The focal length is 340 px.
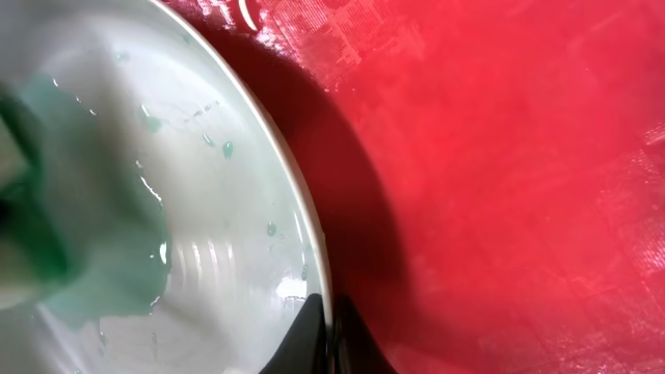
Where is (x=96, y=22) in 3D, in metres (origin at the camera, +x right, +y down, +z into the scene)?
(-0.075, -0.053, 0.108)

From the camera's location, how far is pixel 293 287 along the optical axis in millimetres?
101

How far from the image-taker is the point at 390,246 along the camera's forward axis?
9.1 cm

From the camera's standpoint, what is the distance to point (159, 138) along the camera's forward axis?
110 mm

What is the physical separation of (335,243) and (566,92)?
0.066 m

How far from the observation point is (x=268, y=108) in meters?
0.096

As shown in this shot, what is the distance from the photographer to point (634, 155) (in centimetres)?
6.9

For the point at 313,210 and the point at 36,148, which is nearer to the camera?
the point at 313,210

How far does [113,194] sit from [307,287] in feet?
0.268

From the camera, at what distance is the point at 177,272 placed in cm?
12.0

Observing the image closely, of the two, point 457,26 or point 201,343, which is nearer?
point 457,26

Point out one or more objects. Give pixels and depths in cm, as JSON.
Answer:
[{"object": "sponge", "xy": [22, 212], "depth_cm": 13.2}]

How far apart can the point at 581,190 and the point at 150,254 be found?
0.133m

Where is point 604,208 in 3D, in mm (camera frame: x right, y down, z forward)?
(59, 5, 72)

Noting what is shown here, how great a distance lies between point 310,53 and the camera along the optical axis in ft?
0.292

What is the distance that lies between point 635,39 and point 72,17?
0.154 meters

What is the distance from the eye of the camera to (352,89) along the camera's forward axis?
87mm

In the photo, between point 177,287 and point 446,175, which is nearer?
point 446,175
